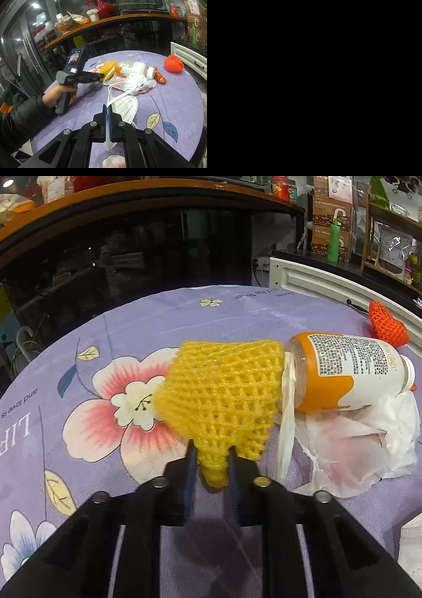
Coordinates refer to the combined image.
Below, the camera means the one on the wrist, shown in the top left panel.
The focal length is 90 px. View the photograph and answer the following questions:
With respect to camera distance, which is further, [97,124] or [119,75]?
[119,75]

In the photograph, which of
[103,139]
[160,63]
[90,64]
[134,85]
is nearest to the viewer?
[103,139]

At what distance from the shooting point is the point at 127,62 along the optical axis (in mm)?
281

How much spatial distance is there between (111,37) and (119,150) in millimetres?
2008

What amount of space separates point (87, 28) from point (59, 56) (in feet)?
2.035

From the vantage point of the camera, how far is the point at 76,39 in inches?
47.72

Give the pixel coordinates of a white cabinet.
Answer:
(192, 60)

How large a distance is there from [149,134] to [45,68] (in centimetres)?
175.6

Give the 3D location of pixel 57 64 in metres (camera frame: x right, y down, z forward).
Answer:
(-0.449, -0.191, 0.729)

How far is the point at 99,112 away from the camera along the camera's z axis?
23.3 centimetres

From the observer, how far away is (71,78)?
0.217m

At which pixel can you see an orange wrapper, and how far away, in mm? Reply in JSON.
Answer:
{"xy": [159, 77], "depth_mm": 235}

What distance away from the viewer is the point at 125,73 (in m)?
0.286

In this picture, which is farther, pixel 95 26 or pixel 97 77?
pixel 95 26

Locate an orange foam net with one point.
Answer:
[173, 63]

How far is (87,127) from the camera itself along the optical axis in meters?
0.074

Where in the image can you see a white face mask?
(124, 106)

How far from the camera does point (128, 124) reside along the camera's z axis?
79mm

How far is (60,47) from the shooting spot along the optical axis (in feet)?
3.161

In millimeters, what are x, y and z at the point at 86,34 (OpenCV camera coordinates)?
(-320, -902, 1343)

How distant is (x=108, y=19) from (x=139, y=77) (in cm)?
56.1

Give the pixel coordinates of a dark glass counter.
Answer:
(120, 37)
